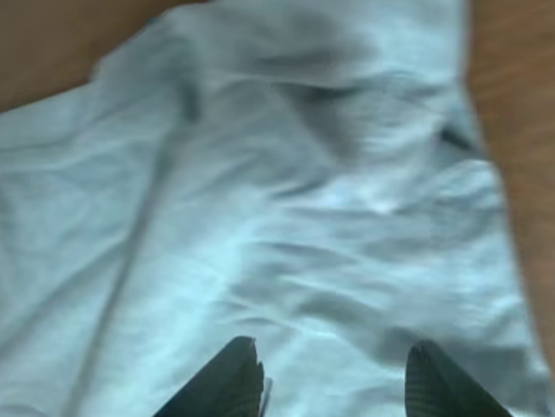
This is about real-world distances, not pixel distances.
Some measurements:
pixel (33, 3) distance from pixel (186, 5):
7 centimetres.
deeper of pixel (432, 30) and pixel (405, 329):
Pixel (405, 329).
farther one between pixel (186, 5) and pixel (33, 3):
Pixel (33, 3).
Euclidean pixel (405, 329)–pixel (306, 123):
8 centimetres.
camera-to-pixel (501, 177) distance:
14 centimetres.
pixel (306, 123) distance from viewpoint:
15 centimetres.
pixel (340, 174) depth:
15 centimetres.
